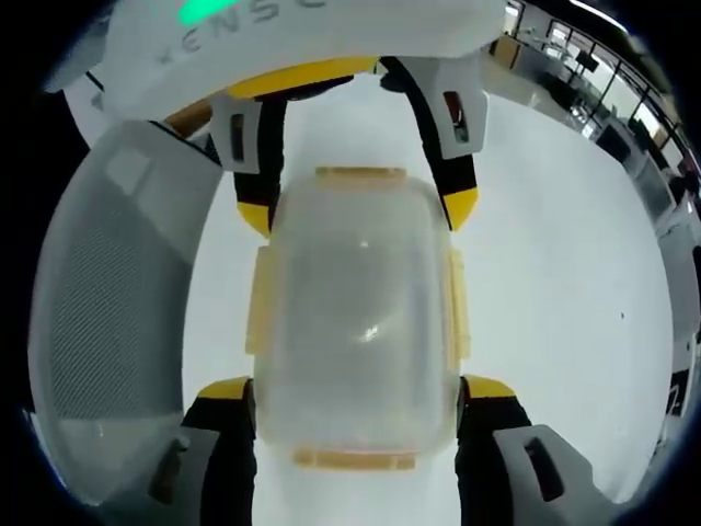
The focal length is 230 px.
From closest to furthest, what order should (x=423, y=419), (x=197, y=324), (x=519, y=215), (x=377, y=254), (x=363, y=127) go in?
1. (x=423, y=419)
2. (x=377, y=254)
3. (x=197, y=324)
4. (x=519, y=215)
5. (x=363, y=127)

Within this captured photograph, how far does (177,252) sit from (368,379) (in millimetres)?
245

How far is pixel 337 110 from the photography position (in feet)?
0.96

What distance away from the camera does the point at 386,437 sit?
0.10 metres

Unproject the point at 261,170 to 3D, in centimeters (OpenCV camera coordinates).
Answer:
(-4.8, -5.1, 10.5)

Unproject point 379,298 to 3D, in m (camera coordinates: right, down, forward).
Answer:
(0.015, 0.017, 0.138)

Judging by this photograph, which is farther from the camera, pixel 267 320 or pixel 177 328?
pixel 177 328

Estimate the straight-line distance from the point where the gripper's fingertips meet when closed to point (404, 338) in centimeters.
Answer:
2.4

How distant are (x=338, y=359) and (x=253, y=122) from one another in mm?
130

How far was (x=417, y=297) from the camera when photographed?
13.8 cm

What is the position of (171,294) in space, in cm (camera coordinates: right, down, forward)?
(-20.7, 2.7, 20.1)

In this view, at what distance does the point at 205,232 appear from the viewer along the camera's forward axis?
0.729 ft

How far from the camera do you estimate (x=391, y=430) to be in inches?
4.24

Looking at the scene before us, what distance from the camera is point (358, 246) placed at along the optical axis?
148mm

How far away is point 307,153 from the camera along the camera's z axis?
257 mm

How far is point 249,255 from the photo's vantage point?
211 mm

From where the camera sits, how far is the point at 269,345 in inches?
4.76

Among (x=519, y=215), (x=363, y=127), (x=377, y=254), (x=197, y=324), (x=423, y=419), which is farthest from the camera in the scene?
(x=363, y=127)

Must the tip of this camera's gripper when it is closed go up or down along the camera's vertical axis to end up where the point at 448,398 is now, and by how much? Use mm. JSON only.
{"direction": "down", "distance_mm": 19}

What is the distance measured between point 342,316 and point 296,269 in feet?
0.13

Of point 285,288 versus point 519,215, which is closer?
point 285,288

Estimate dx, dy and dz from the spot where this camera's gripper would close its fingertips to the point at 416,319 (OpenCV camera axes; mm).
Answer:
(26, -26, 6)

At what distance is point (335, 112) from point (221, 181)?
0.19 m

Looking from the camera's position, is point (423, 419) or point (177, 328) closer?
point (423, 419)

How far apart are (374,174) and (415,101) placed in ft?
0.28

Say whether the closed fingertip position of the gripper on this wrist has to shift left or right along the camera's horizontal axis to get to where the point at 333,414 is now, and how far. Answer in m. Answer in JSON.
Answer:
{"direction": "left", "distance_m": 0.023}

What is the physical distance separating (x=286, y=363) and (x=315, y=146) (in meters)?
0.25
